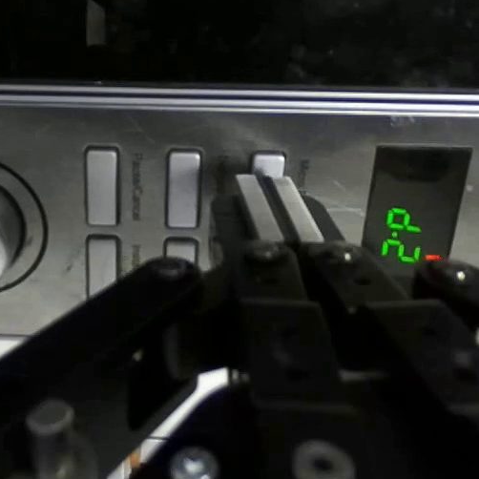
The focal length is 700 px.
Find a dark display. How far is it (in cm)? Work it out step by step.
Position in the image: (420, 175)
Edge pixels: (369, 197), (458, 211)
Size in the image = √((458 - 369)² + (211 - 197)²) = 90 px
True size ≈ 2.4 cm
Depth = focal length × true size / size in the image = 700 × 2.4 / 90 = 18.7 cm
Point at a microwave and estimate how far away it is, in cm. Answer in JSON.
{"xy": [38, 10], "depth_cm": 17.4}
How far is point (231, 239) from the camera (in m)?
0.148
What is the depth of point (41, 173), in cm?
19.0
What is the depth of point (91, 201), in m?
0.191
